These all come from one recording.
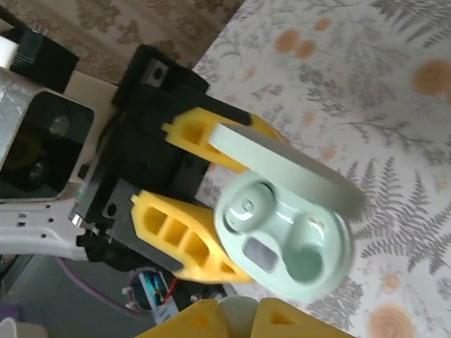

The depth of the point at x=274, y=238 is 144mm.
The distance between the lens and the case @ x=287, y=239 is 142mm.
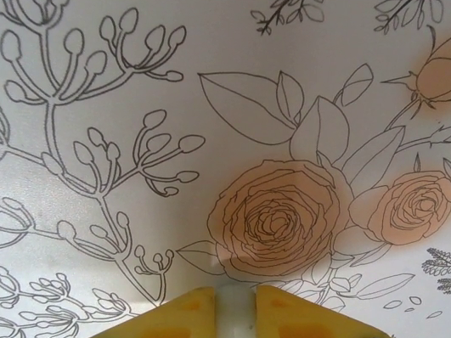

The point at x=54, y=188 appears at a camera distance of 76mm.
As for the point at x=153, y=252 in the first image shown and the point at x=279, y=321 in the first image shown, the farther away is the point at x=153, y=252 in the first image shown.
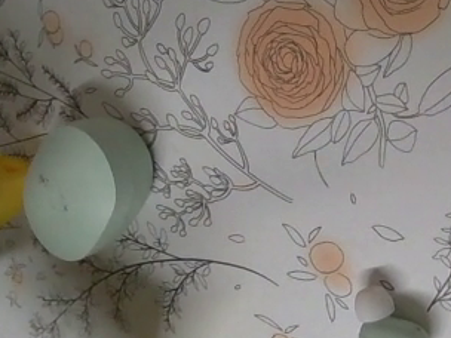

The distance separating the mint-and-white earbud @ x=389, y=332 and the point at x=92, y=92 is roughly 142mm.
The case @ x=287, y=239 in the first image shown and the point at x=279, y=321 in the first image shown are 64mm apart.
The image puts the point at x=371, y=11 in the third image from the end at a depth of 468mm.
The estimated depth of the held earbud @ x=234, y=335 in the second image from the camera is 91mm.
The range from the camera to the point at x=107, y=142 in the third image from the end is 188mm.
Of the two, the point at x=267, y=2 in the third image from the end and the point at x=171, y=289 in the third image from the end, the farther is the point at x=267, y=2 in the third image from the end.
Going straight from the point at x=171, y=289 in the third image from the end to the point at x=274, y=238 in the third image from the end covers 392mm.
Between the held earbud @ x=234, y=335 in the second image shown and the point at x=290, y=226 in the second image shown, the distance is 34mm.
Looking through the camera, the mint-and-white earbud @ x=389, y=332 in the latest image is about 172mm away.
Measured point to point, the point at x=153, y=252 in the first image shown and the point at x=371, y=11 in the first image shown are 430mm apart.
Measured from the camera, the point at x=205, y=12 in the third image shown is 191mm away.
